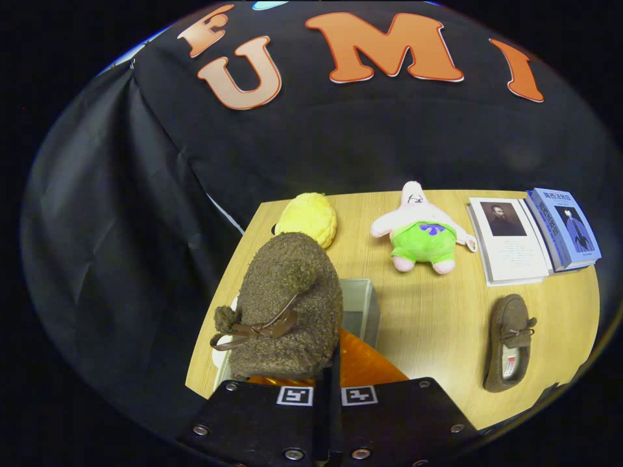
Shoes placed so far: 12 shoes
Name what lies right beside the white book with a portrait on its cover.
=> A blue book
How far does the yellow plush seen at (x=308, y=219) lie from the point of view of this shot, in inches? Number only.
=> 19.2
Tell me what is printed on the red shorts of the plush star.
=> The shorts are green, with purple markings.
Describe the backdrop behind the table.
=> It is a dark black cloth with large orange letters on it.
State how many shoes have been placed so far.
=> 12 shoes
